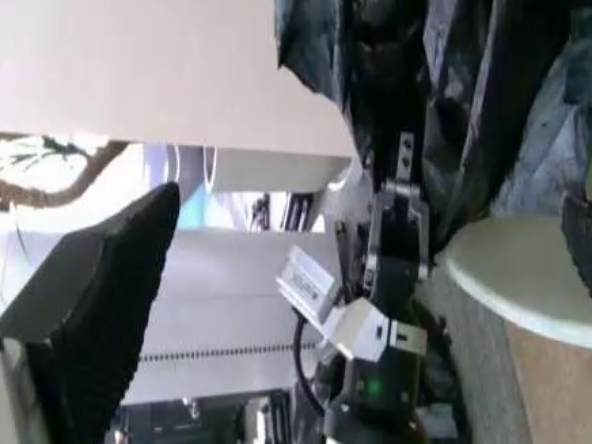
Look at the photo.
(1) From the viewpoint of this shot, is the spot at pixel <588, 379> under 1 m away? Write 1 for yes and 0 for no.
Solution: 1
(2) So how far away from us is the spot at pixel <537, 384> in this picture, in m? No need to be exact. Digits only.
Solution: 0.75
(3) Is distance camera to the spot at pixel <338, 137> smaller than 1 m? Write 1 for yes and 0 for no.
Solution: 1
(4) Is the distance from the camera to the spot at pixel <205, 283> greater than the distance to the spot at pixel <494, 412>? Write 1 for yes and 0 for no.
Solution: 1
(5) Depth estimate for the spot at pixel <182, 317>, please. Report lengths in m. No need to be exact. Digits only.
Solution: 1.35
